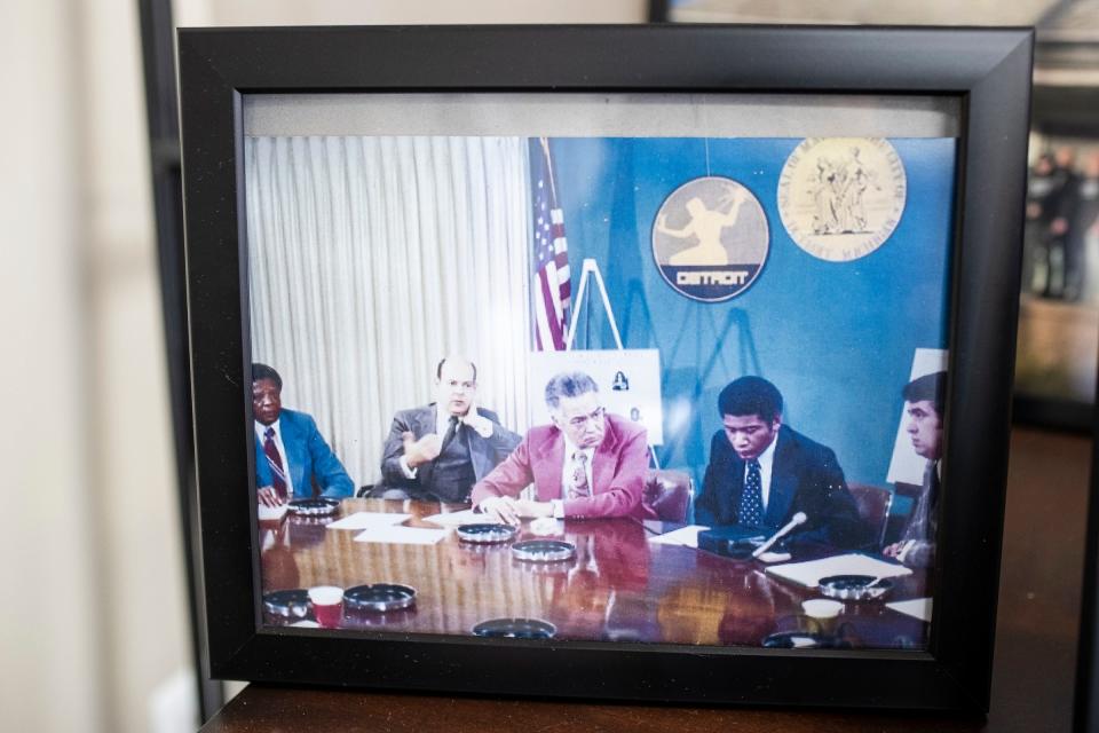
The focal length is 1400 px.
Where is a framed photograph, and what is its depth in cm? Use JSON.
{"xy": [608, 359], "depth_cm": 48.3}
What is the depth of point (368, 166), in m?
0.479
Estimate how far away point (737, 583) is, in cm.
48.9
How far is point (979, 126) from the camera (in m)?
0.464
